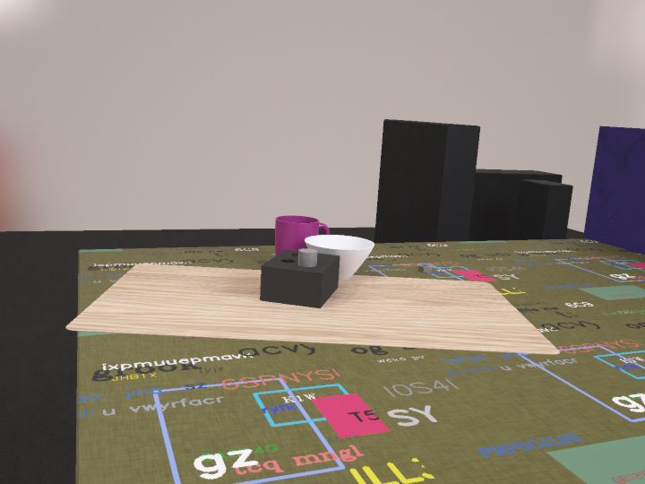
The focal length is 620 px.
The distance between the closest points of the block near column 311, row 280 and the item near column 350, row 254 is 0.009 m.
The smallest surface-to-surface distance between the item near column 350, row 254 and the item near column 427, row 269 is 0.105 m.
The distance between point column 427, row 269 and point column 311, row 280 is 0.286 m.
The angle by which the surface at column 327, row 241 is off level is 63°.
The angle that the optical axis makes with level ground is 12°.
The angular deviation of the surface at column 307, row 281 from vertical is 0°.
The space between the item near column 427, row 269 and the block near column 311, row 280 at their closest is 0.182 m.
